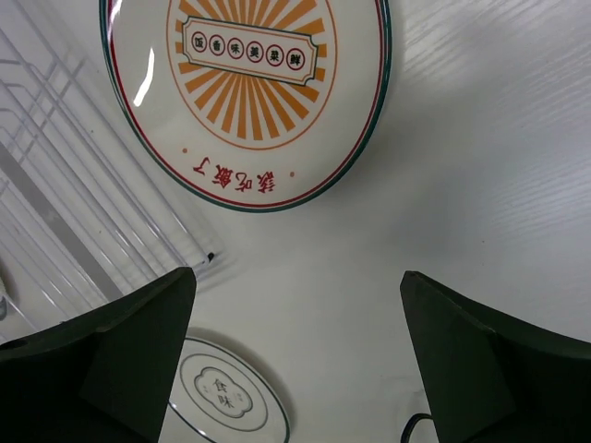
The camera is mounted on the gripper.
Input: Tell me the distance between the camera and the sunburst plate at [249, 83].
Output: About 9.6 in.
Input: Pixel [228, 58] from the sunburst plate at [249, 83], distance?
Output: About 0.9 in.
Input: Which one is less deep in the scene, pixel [351, 393] or pixel [138, 423]?
Output: Pixel [138, 423].
